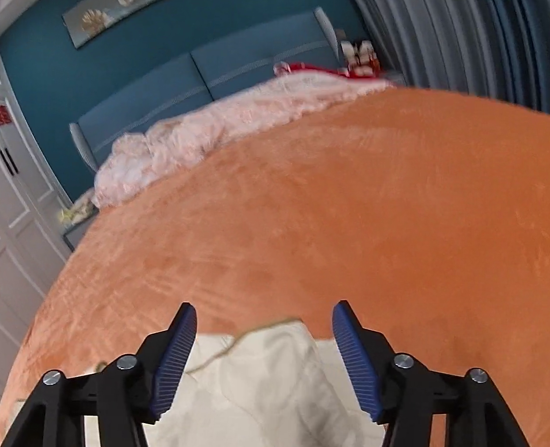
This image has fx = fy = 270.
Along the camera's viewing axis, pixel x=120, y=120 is 152.6 cm out.
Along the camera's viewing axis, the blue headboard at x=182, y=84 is 156.1 cm out.
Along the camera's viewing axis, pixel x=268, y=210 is 55.6 cm out.
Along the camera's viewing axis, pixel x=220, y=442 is 17.8 cm out.
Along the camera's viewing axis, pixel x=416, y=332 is 22.6 cm out.
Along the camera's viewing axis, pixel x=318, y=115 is 115.3 cm out.
